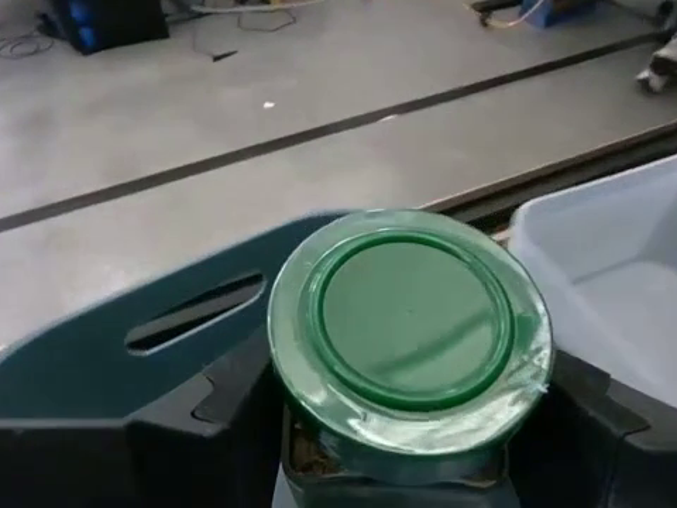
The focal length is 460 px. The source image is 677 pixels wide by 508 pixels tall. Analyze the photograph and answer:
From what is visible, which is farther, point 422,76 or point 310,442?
point 422,76

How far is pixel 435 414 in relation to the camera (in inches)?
2.59

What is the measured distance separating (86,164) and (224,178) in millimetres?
527

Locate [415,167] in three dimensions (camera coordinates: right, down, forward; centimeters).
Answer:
(26.8, -30.2, 160.4)

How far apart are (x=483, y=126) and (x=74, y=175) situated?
4.962 ft

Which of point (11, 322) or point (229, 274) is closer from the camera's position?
point (229, 274)

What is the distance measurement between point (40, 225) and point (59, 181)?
214 millimetres

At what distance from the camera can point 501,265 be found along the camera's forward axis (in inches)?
3.20

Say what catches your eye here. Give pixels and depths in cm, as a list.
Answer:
- green-lidded jar (411, 323): 7.4 cm

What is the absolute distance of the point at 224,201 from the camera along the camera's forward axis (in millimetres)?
1489

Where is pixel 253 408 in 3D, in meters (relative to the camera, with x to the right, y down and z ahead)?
(-0.013, 0.023, 0.067)

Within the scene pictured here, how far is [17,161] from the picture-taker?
164.6 centimetres

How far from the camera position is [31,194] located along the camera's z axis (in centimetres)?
152.5

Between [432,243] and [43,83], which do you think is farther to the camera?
[43,83]

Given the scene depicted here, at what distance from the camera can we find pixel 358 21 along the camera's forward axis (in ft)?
7.898

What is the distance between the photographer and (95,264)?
4.303 ft

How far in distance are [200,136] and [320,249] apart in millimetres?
1787

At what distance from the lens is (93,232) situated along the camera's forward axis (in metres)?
1.399
